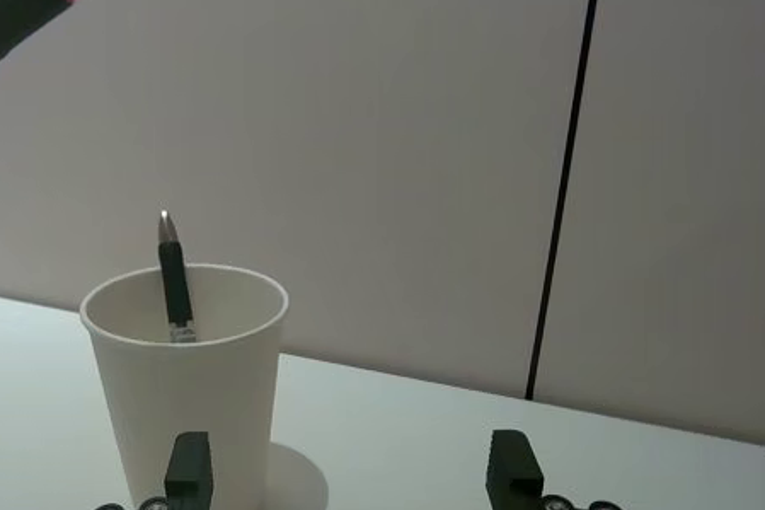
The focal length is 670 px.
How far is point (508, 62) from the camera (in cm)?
37.0
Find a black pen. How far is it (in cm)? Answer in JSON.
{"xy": [171, 253], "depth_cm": 31.9}
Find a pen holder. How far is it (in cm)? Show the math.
Position in the image: (166, 389)
Edge pixels: (104, 391), (271, 412)
Size in the image = √((271 − 104)² + (412 − 391)²) = 168 px
True size ≈ 7.2 cm
Distance = focal length × true size / size in the image = 670 × 7.2 / 168 = 28.7 cm
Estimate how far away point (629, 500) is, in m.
0.349
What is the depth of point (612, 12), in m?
0.344
